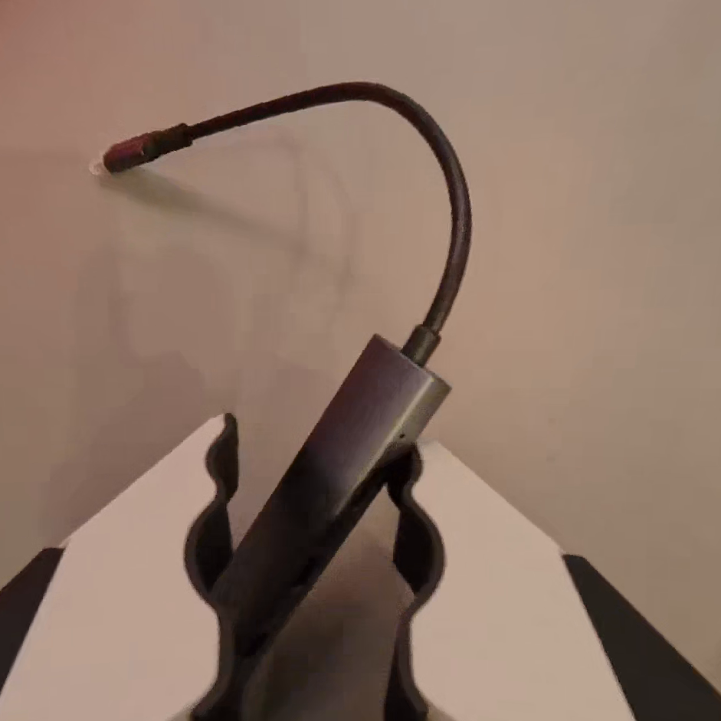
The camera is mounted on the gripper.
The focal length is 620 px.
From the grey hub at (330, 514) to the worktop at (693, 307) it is 12.4 cm.
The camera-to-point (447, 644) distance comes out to 7.4 cm.
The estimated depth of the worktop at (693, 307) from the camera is 18.4 cm.
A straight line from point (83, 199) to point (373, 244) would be 10.9 cm long.
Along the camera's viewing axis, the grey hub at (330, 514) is 11.8 cm out.
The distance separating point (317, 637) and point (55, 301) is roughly 14.5 cm.
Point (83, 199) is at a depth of 23.1 cm.
